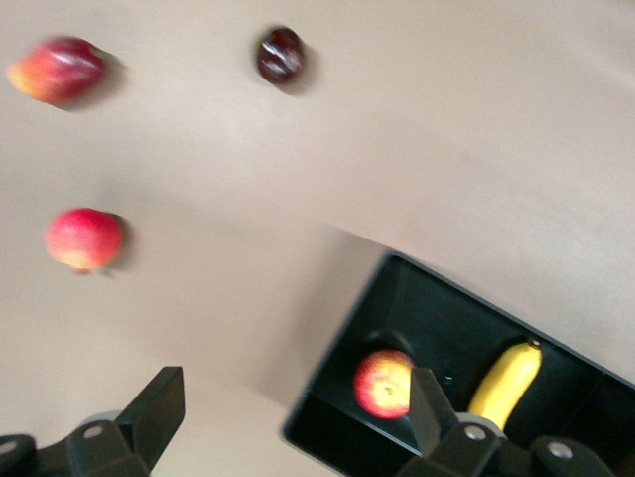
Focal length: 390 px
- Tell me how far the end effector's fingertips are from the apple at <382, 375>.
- Close to 11.4 inches.
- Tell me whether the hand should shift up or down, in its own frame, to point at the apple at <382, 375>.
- Shift down.
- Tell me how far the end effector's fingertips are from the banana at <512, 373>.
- Close to 14.3 inches.
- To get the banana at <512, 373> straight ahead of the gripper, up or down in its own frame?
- Shift down.
